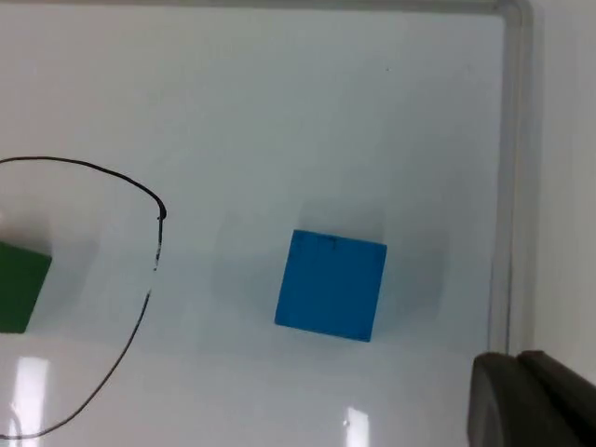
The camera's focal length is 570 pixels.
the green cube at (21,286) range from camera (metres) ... 0.342
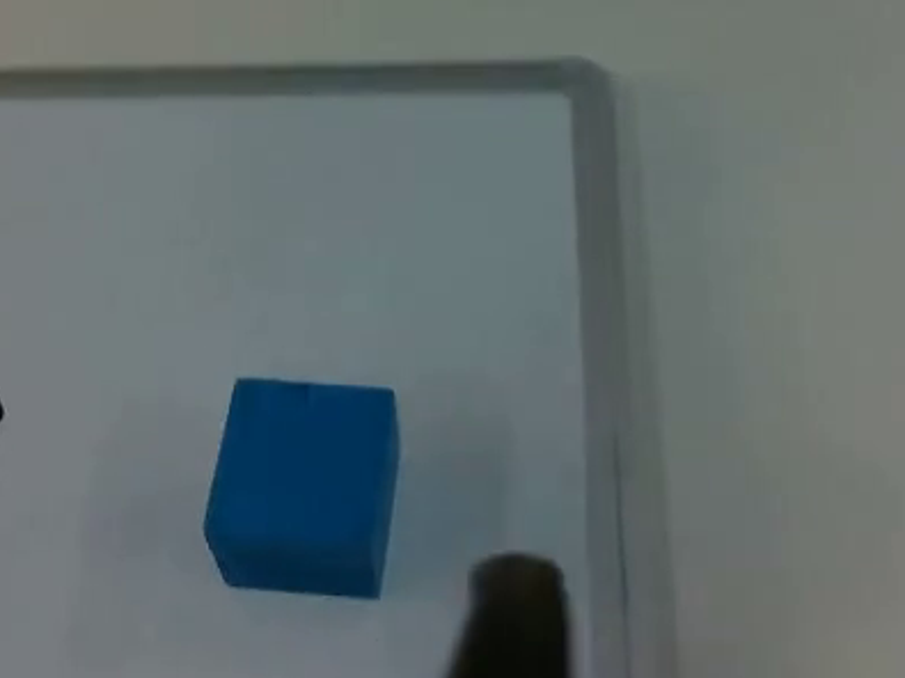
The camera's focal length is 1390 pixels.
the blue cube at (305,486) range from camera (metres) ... 0.402
